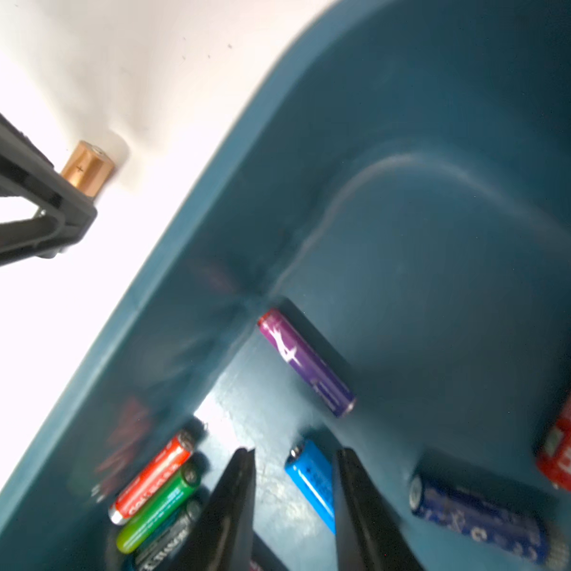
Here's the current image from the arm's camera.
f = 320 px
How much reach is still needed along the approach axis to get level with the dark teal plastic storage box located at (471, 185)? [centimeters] 5.1 centimeters.
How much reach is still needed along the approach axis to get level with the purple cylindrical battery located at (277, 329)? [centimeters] 3.6 centimeters.
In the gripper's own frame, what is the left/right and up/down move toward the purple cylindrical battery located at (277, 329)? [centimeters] 0.4 centimeters to the left, 2.1 centimeters up.
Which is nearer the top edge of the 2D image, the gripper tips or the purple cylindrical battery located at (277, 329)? The purple cylindrical battery located at (277, 329).
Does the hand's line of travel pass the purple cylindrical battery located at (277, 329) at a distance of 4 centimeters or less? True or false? True.
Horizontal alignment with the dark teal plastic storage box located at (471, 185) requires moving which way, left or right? Right.
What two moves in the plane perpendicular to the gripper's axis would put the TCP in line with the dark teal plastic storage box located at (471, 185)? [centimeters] 6.2 centimeters to the right, 6.7 centimeters up.
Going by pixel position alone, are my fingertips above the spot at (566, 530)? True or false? True.
